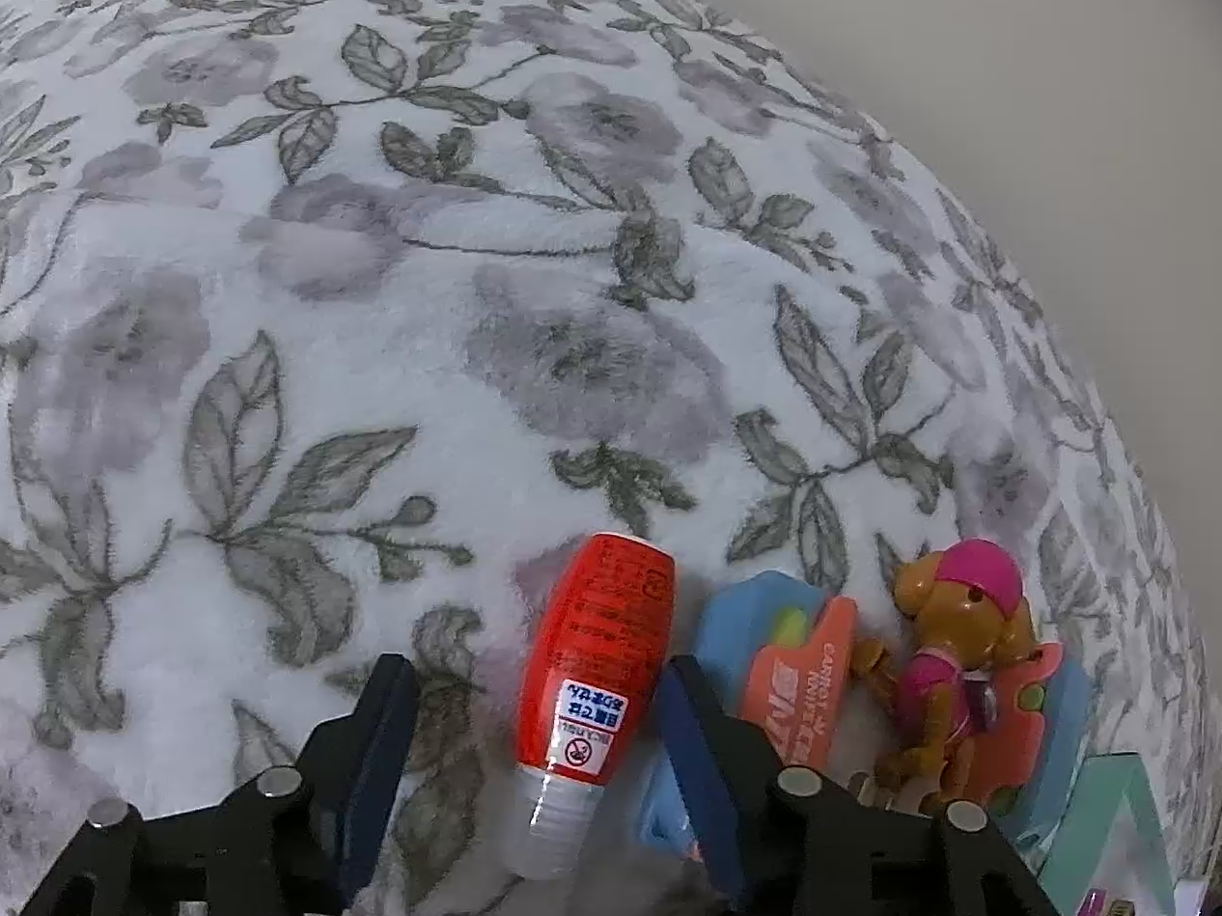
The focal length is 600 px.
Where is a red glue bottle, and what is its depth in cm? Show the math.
Position in the image: (601, 646)
Opposite edges: (522, 689), (638, 727)
Size in the image = √((638 - 522)² + (727 - 689)²) = 122 px
True size ≈ 2.5 cm
Distance = focal length · true size / size in the image = 600 · 2.5 / 122 = 12.3 cm
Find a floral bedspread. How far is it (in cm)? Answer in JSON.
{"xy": [333, 249], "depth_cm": 14.0}
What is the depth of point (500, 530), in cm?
13.7
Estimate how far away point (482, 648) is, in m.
0.129
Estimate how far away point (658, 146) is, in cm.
18.9
